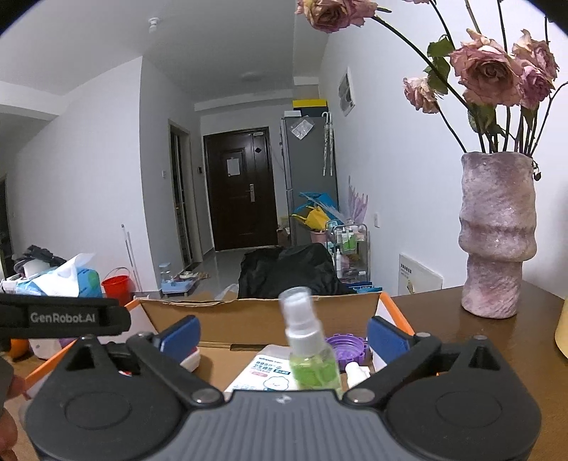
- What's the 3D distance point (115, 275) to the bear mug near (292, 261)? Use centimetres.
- This photo doesn't show any bear mug.
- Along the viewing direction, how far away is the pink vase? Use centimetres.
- 27 centimeters.
